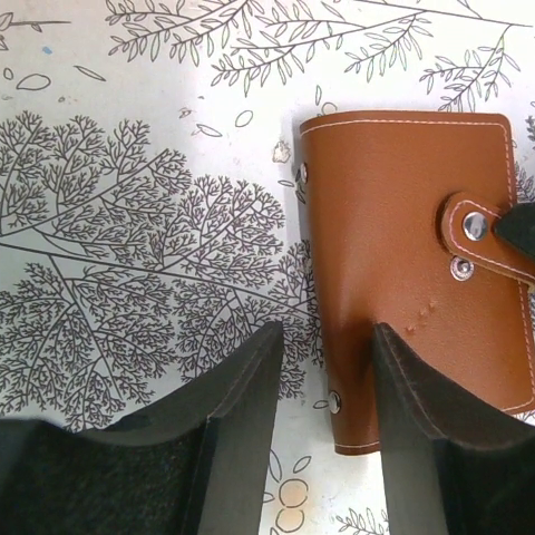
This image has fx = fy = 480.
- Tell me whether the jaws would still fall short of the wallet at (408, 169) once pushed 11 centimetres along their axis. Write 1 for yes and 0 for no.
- 0
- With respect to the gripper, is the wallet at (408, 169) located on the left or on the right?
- right
